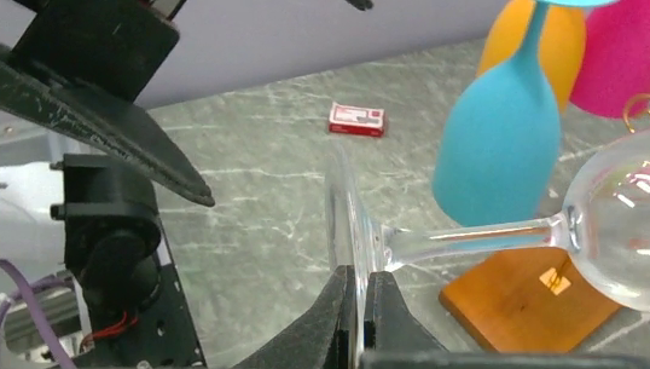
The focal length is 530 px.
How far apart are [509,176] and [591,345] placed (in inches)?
10.48

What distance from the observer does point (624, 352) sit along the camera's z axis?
47.0 cm

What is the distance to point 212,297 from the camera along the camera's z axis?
0.514m

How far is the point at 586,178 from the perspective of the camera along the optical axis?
172 millimetres

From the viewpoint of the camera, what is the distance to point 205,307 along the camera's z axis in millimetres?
507

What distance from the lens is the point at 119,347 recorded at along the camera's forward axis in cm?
46.7

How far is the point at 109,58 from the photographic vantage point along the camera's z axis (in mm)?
230

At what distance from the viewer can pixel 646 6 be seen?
38.3cm

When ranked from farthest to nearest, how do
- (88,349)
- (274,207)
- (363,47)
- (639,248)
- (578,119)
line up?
(363,47), (578,119), (274,207), (88,349), (639,248)

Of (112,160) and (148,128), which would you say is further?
(112,160)

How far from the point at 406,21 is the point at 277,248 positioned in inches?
16.87

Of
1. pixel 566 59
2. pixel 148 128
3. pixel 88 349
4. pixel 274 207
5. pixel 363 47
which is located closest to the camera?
pixel 148 128

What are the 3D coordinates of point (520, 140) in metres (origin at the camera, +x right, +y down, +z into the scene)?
(0.118, -0.026, 0.308)

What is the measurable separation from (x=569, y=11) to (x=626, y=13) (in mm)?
55

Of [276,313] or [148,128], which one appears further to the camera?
[276,313]

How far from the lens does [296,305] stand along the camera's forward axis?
1.664 ft

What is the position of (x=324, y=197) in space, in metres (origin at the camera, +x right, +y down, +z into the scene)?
(0.001, 0.016, 0.603)

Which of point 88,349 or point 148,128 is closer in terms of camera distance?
point 148,128

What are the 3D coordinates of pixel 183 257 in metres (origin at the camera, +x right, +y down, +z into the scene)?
(-0.142, 0.074, 0.547)

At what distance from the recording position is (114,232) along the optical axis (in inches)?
15.85

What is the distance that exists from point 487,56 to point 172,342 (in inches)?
14.33

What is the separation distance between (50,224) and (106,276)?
62 millimetres

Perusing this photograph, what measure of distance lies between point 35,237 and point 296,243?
243 millimetres
